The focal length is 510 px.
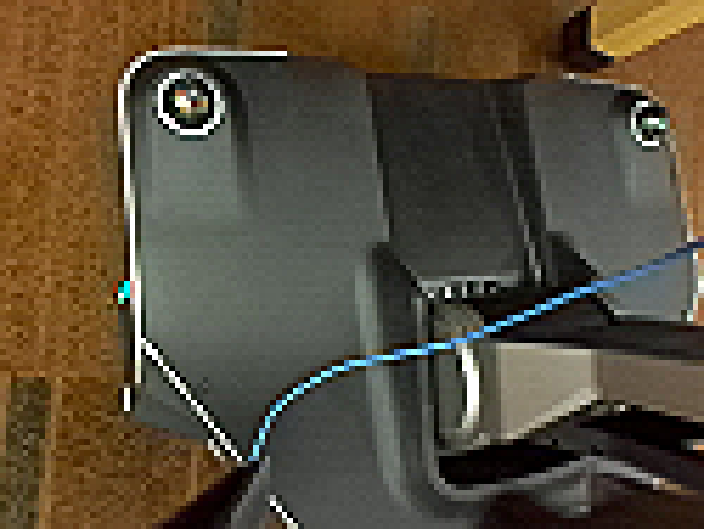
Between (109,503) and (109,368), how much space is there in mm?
172

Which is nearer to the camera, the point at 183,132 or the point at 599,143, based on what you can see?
the point at 183,132

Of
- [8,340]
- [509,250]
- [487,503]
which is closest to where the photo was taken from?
[487,503]

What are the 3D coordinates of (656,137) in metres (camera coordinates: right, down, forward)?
(0.370, -0.155, 0.627)

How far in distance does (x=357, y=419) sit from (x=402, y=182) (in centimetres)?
24.1

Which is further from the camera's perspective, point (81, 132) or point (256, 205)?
point (81, 132)

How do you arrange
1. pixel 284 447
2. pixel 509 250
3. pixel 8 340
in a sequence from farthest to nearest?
pixel 8 340 → pixel 509 250 → pixel 284 447

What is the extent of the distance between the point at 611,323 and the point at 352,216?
0.768 feet

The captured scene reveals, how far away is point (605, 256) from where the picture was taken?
57.8cm

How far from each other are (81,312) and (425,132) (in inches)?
18.74

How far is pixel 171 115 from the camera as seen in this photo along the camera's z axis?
0.42m

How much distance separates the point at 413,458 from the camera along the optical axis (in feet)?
1.39

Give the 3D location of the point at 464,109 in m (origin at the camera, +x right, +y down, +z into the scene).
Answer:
(0.128, -0.177, 0.585)

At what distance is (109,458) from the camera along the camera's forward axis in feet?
2.12

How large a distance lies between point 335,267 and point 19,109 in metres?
0.47

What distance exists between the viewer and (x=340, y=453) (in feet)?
1.37

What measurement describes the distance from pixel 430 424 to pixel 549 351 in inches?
5.03

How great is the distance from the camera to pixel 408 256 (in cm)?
50.6

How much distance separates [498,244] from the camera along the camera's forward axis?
1.815 ft

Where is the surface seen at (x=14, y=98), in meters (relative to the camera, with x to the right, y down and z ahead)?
(-0.417, -0.205, 0.621)

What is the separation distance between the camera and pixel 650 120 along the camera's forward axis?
0.61 meters

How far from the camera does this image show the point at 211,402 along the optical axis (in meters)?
0.40
